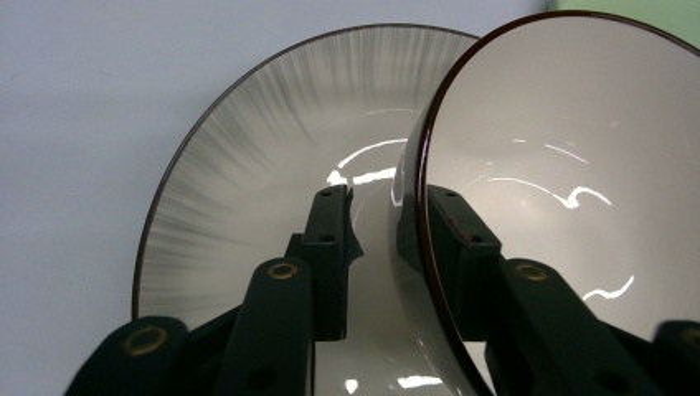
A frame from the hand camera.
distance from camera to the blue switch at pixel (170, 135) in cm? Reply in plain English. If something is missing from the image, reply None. None
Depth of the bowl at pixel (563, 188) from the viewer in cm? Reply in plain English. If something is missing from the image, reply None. It's 14.4 cm away.
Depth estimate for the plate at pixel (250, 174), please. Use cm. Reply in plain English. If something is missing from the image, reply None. About 12.8 cm from the camera.
